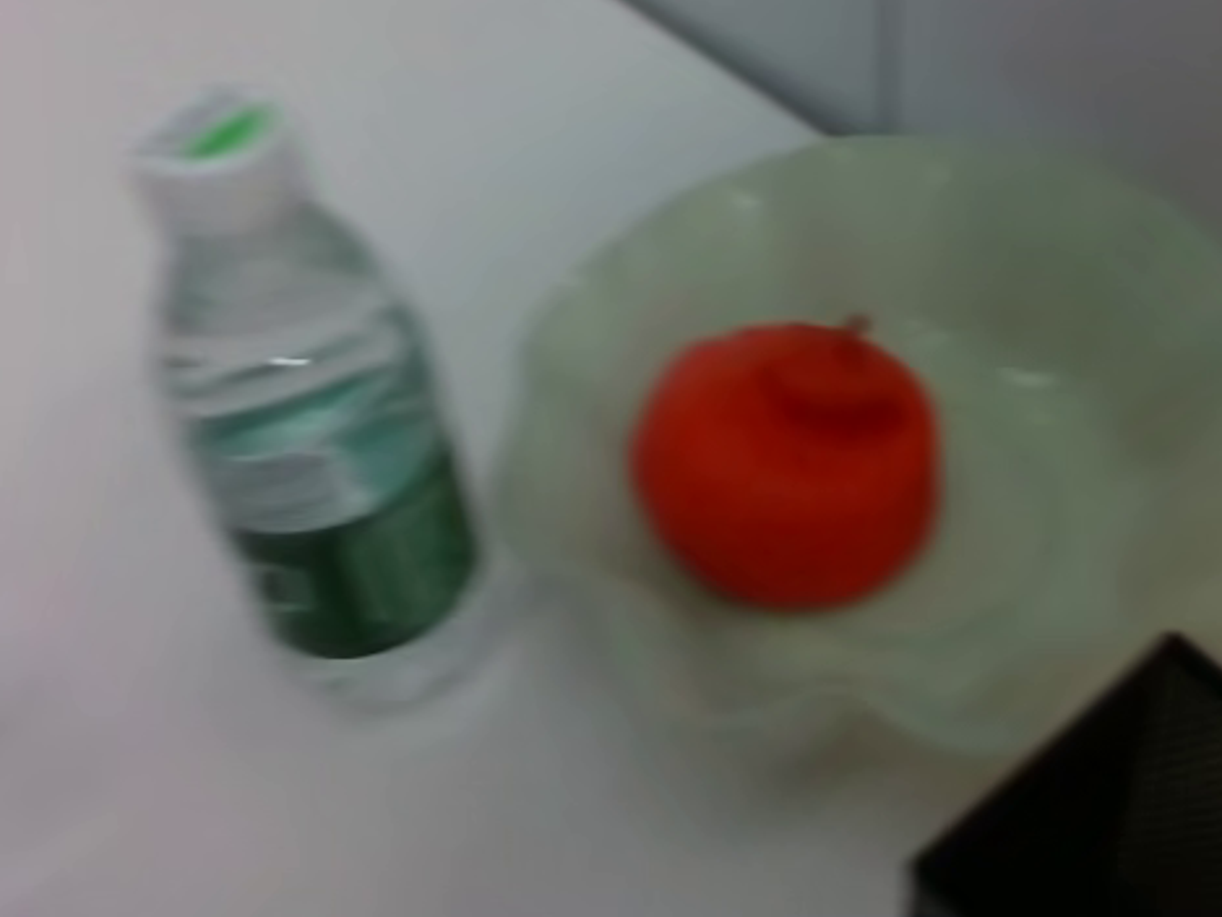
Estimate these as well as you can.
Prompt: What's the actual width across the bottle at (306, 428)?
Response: Around 5.8 centimetres

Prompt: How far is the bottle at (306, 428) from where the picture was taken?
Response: Around 35.0 centimetres

